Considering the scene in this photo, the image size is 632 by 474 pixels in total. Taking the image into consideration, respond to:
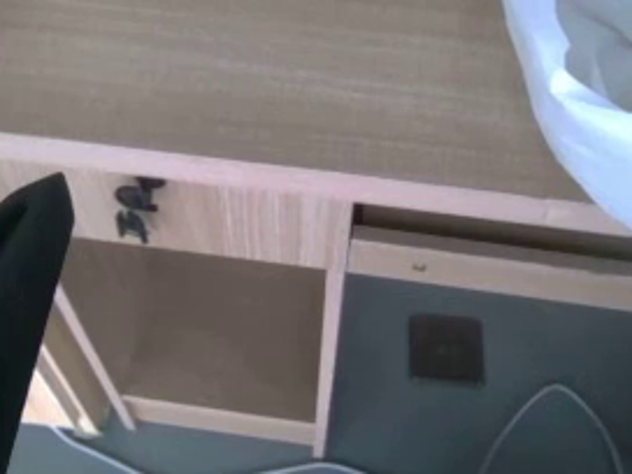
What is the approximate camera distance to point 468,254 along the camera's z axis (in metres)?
0.56

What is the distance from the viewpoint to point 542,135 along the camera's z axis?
19.70 inches

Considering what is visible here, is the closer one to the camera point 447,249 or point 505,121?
point 505,121

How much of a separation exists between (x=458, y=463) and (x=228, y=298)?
15.08 inches

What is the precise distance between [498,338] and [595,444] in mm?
195

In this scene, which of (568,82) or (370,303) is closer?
(568,82)

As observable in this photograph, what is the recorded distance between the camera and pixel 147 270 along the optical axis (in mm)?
1022

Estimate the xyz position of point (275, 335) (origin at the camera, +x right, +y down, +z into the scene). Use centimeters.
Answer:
(-5.5, 13.2, 102.9)

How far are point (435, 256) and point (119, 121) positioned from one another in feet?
0.79

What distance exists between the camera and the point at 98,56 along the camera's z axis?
0.52 meters

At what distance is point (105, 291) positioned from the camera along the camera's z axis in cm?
85.8

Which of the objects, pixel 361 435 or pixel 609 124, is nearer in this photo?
pixel 609 124

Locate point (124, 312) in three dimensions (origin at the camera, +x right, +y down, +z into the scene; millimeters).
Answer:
(-234, 93, 941)

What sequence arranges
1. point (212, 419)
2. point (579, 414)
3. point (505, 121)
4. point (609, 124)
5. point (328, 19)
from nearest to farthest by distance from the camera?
point (609, 124)
point (505, 121)
point (328, 19)
point (212, 419)
point (579, 414)

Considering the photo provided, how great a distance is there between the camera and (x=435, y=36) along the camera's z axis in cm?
54.7

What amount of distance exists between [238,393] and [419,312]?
33.7cm

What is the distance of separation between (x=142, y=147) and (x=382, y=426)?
2.366 feet

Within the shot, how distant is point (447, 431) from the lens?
1.09 m

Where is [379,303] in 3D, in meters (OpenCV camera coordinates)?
(0.095, 0.103, 1.196)

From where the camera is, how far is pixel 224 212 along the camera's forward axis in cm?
54.8

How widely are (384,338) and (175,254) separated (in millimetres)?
334

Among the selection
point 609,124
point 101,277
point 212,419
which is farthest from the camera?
point 212,419

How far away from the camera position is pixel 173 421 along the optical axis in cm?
104.8
